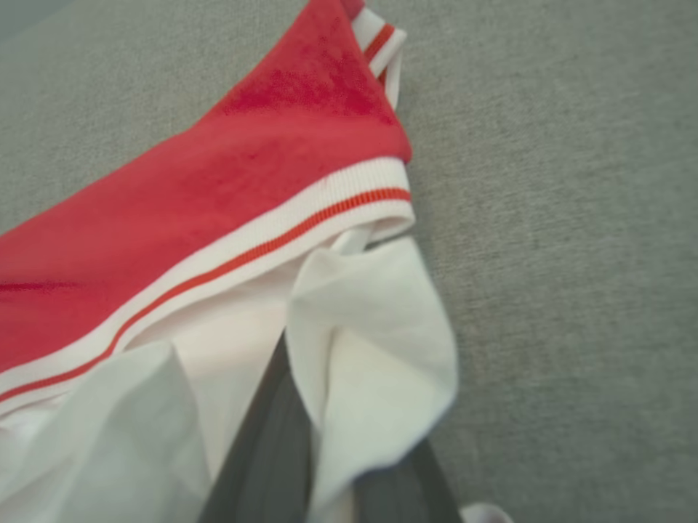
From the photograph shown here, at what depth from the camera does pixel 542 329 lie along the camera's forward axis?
9.7 cm

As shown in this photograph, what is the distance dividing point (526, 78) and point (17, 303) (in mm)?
201

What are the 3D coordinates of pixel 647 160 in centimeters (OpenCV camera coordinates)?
(8.5, -2.9, 10.6)

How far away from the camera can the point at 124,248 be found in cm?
11.8

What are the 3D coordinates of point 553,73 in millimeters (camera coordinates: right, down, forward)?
(67, -62, 121)

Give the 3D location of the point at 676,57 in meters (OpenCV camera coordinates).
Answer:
(0.103, -0.064, 0.116)

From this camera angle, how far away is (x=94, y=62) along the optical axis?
0.595ft

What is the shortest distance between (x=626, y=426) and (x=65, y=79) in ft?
0.928

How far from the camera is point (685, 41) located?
0.385 feet

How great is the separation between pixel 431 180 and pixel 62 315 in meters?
0.138

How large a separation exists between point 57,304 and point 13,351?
0.080 ft

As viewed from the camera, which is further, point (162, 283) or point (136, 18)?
point (136, 18)

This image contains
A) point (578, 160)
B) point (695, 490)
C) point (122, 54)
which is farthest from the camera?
point (122, 54)

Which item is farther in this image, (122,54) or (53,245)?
(122,54)

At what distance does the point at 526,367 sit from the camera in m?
0.095

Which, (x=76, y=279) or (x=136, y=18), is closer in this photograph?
(x=76, y=279)

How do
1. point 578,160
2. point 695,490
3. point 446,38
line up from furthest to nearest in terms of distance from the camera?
point 446,38
point 578,160
point 695,490

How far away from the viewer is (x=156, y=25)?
18.2 centimetres

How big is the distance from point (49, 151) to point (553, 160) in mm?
217

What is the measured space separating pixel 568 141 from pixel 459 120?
0.107 feet

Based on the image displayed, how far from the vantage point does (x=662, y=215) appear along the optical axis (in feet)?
0.330

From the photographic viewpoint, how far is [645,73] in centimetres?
11.6

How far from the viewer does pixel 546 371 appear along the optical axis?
9.4 cm
